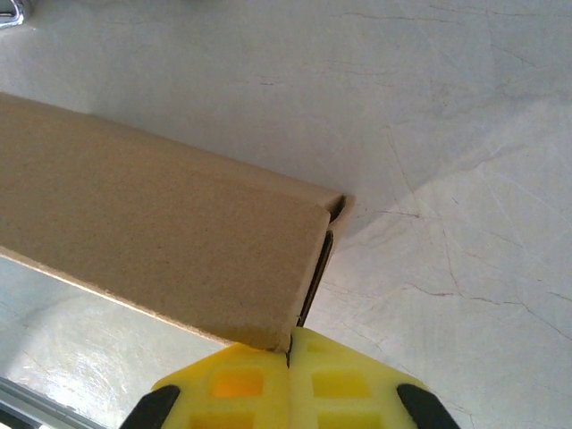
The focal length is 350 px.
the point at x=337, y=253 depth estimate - 23.6 centimetres
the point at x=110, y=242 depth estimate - 9.4 centimetres
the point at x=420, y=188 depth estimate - 21.5 centimetres
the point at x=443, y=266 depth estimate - 22.1 centimetres
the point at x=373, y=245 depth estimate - 23.0 centimetres
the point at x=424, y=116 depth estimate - 20.6 centimetres
